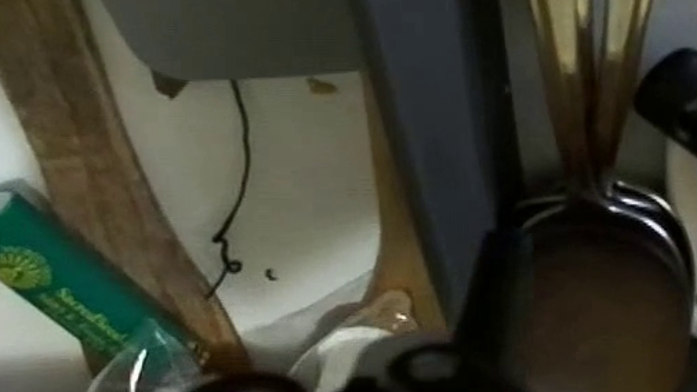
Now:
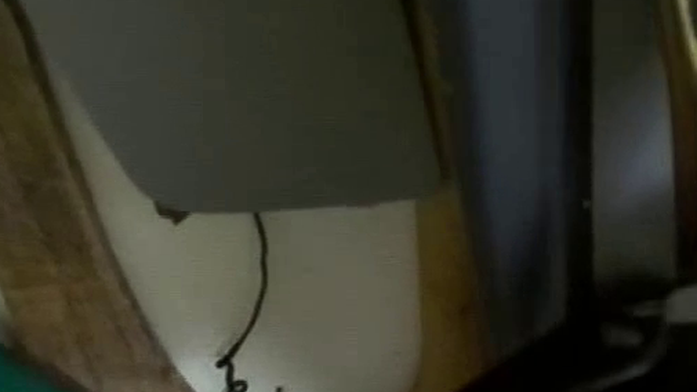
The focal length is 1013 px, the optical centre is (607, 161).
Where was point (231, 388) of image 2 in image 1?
[227, 266]
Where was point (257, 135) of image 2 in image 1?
[223, 8]
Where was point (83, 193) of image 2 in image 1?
[98, 70]
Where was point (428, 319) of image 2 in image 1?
[385, 200]
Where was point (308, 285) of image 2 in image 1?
[284, 166]
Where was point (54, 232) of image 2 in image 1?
[77, 105]
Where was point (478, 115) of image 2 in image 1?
out of view
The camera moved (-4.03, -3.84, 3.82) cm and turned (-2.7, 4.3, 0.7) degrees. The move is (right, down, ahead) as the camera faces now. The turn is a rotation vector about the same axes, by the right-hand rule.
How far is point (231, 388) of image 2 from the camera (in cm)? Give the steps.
Same point in image 1: (227, 266)
Lens distortion: small
With the camera's turn undone = (227, 266) rotated by (2.7, -4.3, -0.7) degrees = (140, 226)
Disparity in y = 226 - 388 = -162 px
Pixels from centre = 226 - 161 = 65 px
Depth = (focal length · move down - pixels from centre · move ahead) / disparity = (1013 · (-3.84) - 65 · 3.82) / (-162) = (-3889.92 - 248.3) / (-162) = -4138.22 / (-162) = 25.5 cm
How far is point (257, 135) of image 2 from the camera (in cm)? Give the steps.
Same point in image 1: (223, 8)
Lens distortion: small
With the camera's turn undone = (223, 8) rotated by (2.7, -4.3, -0.7) degrees = (127, -42)
Disparity in y = -42 - 135 = -177 px
Pixels from centre = -42 - 161 = -203 px
Depth = (focal length · move down - pixels from centre · move ahead) / disparity = (1013 · (-3.84) - (-203) · 3.82) / (-177) = (-3889.92 - (-775.46)) / (-177) = -3114.46 / (-177) = 17.6 cm
